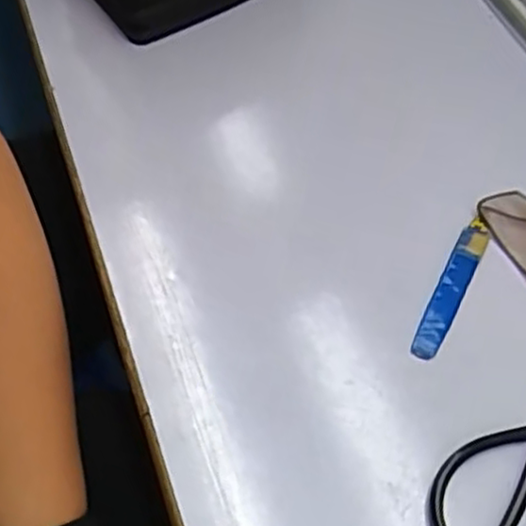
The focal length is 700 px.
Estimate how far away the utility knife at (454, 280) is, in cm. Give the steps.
Opposite edges: (481, 220), (417, 359)
True size across the line of sight ≈ 7.9 cm
Apparent size = √((481 - 417)² + (359 - 220)²) = 153 px
Distance from the camera = focal length × true size / apparent size = 700 × 7.9 / 153 = 36.1 cm
